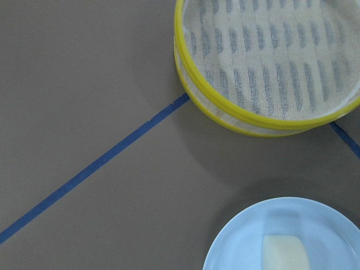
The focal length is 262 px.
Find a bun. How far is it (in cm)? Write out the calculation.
Pixel: (286, 253)
Edge pixels: (263, 252), (306, 252)
Span in the image = 306 - 263 = 43 px
Actual span ≈ 4.2 cm
Depth = focal length · actual span / span in the image = 262 · 4.2 / 43 = 25.6 cm
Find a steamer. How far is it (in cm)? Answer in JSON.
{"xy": [270, 62], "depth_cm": 28.7}
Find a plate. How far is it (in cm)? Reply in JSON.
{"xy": [242, 247], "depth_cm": 27.7}
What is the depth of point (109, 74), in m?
0.311
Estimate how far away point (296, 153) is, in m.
0.298
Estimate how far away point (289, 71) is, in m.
0.285
